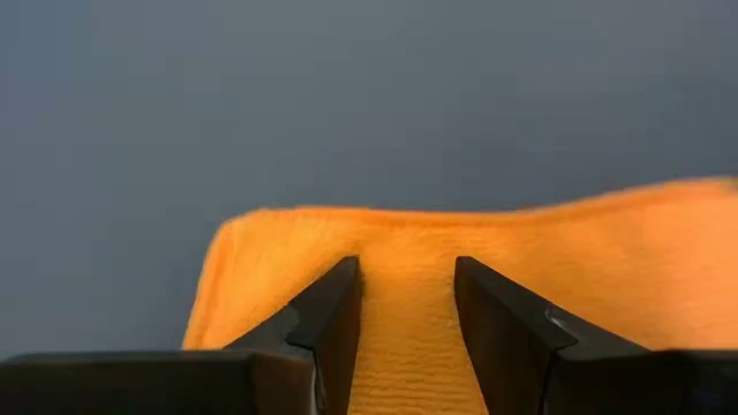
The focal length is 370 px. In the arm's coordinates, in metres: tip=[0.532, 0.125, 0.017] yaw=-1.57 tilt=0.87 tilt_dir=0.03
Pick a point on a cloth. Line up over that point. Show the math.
Cloth: pixel (624, 254)
Spot straight below the gripper: (406, 279)
Error right in the image ≈ 0.067 m
Error up in the image ≈ 0.007 m
Image right, in the arm's axes = (cos(yaw), sin(yaw)) = (cos(-1.57), sin(-1.57)) = (0.001, -1.000)
Image up, in the arm's axes = (-sin(yaw), cos(yaw)) = (1.000, 0.001)
Move = error right * image right + error up * image up = 0.067 * (0.001, -1.000) + 0.007 * (1.000, 0.001) = (0.007, -0.067) m
New position = tip + move = (0.532, 0.125) + (0.007, -0.067) = (0.539, 0.058) m
Distance to move = sqrt(0.007^2 + (-0.067)^2) = 0.067 m
Lined up before moving (within 0.02 m)? 0.067 >= 0.02, so no
